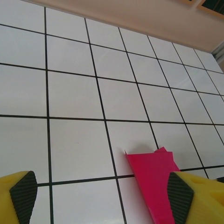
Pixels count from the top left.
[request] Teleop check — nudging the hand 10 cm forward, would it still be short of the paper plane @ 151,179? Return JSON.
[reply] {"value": true}
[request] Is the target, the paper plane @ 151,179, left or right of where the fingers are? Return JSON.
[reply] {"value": "right"}
